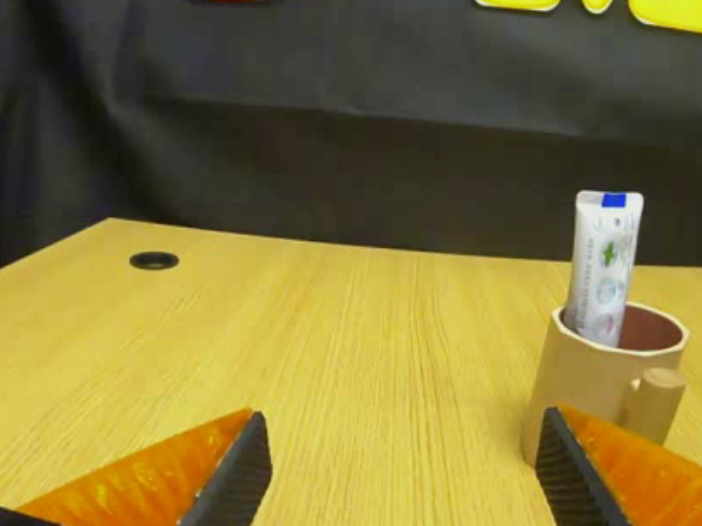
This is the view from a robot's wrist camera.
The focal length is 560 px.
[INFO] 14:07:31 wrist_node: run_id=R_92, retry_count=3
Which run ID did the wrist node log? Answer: The wrist node logged run ID R_92.
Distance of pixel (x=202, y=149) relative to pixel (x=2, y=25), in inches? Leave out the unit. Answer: 14.8
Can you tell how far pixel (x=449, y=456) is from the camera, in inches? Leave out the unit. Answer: 11.3
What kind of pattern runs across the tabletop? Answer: Fine wood grain
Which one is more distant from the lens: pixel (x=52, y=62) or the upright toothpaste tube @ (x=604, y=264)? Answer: pixel (x=52, y=62)
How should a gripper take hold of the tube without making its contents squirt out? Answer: Grip it gently near the exposed top end and lift it straight up without squeezing hard.
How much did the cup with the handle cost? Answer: The photo doesn't show a price, so I can't tell what the cup cost.
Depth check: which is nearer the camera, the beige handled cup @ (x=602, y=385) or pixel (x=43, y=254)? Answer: beige handled cup @ (x=602, y=385)
